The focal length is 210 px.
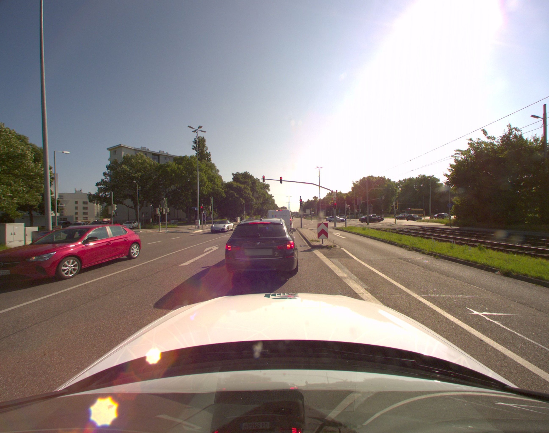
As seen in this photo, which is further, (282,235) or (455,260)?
(455,260)

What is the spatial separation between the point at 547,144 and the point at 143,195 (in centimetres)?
6330

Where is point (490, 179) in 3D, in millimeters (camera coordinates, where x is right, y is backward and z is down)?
(22828, -21316, -3879)

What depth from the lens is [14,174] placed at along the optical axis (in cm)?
1952

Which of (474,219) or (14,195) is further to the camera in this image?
(474,219)

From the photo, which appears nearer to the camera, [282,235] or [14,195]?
[282,235]

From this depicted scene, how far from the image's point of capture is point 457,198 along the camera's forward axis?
28.8m

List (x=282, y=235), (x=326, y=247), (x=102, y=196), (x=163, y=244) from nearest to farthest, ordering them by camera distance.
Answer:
(x=282, y=235) < (x=326, y=247) < (x=163, y=244) < (x=102, y=196)

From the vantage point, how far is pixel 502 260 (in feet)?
19.8

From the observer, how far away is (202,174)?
158ft

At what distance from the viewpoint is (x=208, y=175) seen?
174 ft

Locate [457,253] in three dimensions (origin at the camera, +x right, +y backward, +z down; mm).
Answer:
(6552, -7249, 1306)

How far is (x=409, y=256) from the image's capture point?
7647 millimetres

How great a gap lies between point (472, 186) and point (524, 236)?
14235 mm

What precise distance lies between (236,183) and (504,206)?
2104 inches

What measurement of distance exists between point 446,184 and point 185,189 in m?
52.7

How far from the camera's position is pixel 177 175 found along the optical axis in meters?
48.6

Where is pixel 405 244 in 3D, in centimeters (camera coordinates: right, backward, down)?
(634, -986, 134)

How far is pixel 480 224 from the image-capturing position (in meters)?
23.1

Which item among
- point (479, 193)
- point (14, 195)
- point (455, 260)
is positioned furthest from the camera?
point (479, 193)

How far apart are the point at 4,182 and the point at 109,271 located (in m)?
23.8

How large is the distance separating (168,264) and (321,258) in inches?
209

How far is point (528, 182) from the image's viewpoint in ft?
61.1
